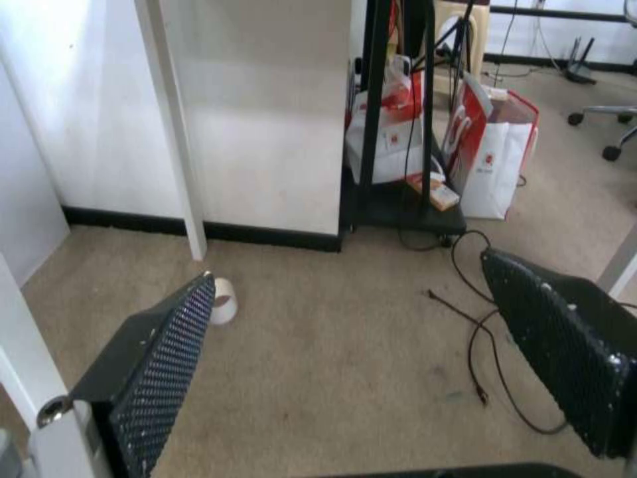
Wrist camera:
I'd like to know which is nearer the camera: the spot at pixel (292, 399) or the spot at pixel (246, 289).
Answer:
the spot at pixel (292, 399)
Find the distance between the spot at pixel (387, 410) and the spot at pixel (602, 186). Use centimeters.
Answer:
approximately 137 cm
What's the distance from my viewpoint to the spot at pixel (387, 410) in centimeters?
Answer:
approximately 70 cm
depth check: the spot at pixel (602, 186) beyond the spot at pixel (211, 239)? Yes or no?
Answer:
yes
